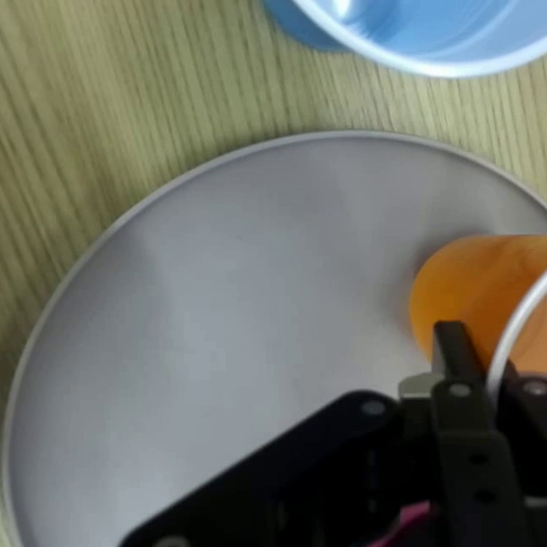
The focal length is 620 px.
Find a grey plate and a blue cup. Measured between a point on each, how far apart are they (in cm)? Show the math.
Grey plate: pixel (223, 317), depth ~ 24.6 cm
Blue cup: pixel (384, 29), depth ~ 23.4 cm
Offset in the image plane ~ 12.6 cm
Depth offset = 24.6 - 23.4 = 1.2 cm
Straight-line distance = sqrt(offset in the image plane**2 + depth offset**2) = sqrt(12.6**2 + 1.2**2) = 12.7 cm
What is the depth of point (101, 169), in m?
0.225
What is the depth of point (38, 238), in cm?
22.5
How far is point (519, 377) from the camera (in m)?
0.135
